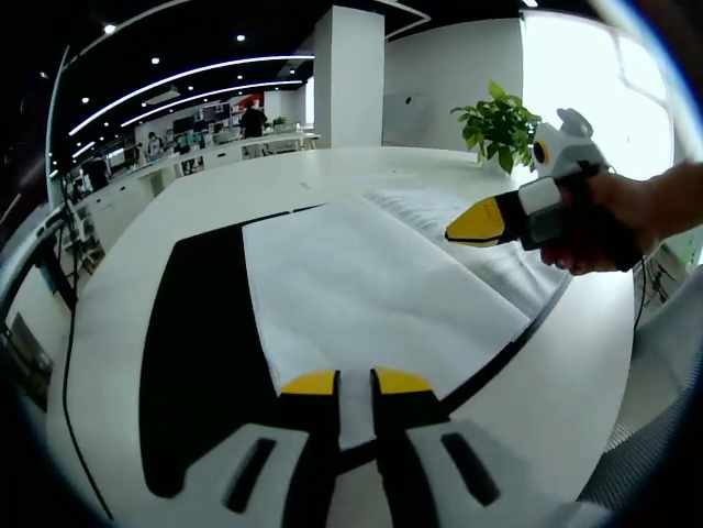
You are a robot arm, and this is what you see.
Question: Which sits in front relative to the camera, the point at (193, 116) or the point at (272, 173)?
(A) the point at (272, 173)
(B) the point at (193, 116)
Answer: A

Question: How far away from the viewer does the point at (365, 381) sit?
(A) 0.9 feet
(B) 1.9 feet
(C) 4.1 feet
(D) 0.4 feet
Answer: D

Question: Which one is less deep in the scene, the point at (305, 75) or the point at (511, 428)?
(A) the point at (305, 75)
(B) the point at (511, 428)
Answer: B

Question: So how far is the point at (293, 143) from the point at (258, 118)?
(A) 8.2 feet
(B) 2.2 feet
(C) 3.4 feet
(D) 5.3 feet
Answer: C

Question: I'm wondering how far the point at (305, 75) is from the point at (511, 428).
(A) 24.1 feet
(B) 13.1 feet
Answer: A

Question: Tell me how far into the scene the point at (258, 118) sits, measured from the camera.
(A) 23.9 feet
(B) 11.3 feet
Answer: B

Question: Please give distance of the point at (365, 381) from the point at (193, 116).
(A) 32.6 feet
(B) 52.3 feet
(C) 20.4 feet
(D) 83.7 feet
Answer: C

